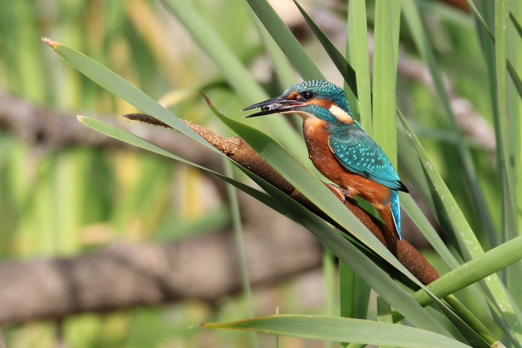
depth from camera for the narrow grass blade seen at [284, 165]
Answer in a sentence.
The estimated depth of the narrow grass blade seen at [284, 165] from the camera is 12.4 in.

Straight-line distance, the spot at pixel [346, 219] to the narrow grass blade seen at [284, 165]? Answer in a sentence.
Measured in 3D, the distance from the spot at pixel [346, 219] to the narrow grass blade seen at [284, 165] is 2.1 in.

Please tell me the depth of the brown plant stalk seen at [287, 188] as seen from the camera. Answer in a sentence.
Seen from the camera, the brown plant stalk seen at [287, 188] lies at a depth of 14.9 in.

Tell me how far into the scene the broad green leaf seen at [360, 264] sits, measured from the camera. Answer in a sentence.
The broad green leaf seen at [360, 264] has a depth from the camera of 14.0 in.

